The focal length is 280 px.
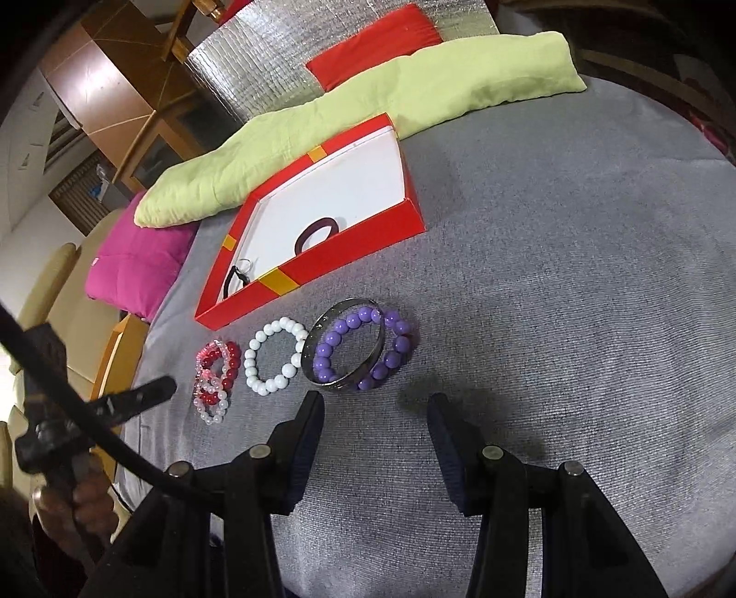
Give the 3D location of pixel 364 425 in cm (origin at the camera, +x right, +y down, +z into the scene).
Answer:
(-0.4, 5.4, 14.2)

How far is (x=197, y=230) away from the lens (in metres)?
0.537

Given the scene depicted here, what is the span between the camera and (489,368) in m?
0.125

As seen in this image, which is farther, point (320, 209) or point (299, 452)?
point (320, 209)

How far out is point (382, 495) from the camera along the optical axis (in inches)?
4.66

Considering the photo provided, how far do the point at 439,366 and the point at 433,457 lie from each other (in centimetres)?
4.6

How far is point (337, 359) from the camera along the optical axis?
173 millimetres

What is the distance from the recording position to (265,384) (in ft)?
0.606

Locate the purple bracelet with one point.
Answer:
(368, 350)

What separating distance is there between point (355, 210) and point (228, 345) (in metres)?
0.172

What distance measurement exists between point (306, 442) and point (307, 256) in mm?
153

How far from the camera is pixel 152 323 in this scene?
44.6 centimetres

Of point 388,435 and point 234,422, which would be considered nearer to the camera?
point 388,435

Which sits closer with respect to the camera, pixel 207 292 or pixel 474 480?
pixel 474 480

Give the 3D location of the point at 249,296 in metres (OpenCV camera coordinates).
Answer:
(-0.114, -0.025, 0.244)

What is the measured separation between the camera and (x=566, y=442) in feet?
0.296

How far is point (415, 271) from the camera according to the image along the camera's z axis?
0.180 meters

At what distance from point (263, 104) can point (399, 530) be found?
3.880 ft
